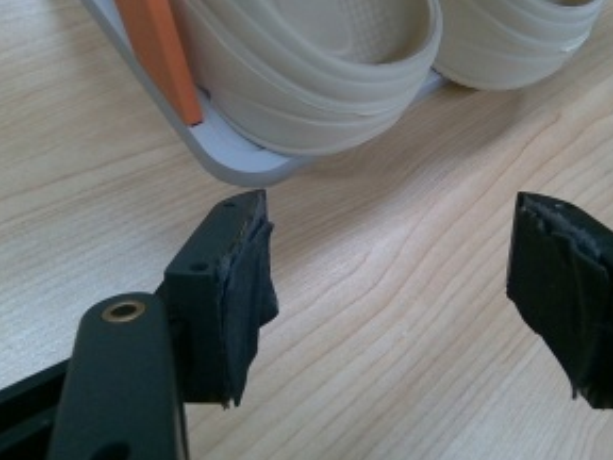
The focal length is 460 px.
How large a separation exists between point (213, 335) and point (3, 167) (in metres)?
0.137

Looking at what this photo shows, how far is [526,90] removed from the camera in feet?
0.843

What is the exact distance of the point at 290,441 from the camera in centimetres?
15.8

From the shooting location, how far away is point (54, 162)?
0.174 metres

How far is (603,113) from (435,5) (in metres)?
0.170

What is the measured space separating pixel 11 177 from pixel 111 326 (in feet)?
0.422

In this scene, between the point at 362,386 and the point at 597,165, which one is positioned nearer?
the point at 362,386

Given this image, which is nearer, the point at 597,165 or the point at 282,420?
the point at 282,420

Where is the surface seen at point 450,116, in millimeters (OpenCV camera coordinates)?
(75, -59, 233)

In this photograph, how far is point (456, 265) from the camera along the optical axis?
0.656ft

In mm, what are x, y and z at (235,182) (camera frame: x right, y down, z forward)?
(-28, -19, 186)

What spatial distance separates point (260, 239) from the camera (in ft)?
0.317

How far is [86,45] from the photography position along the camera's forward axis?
196 mm

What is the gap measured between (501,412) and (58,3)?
9.78 inches

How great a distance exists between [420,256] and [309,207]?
52mm

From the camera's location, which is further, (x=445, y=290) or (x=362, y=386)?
(x=445, y=290)

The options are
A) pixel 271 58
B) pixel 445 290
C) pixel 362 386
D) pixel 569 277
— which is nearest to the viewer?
pixel 569 277

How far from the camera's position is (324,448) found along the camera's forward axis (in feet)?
0.523

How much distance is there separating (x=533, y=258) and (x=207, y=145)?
127 mm

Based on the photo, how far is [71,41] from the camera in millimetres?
195

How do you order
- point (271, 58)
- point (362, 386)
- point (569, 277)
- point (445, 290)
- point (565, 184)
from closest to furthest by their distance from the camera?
point (569, 277) < point (271, 58) < point (362, 386) < point (445, 290) < point (565, 184)

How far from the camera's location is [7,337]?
0.150 m

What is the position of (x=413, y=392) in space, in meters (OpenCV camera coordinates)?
(0.041, 0.062, 0.174)
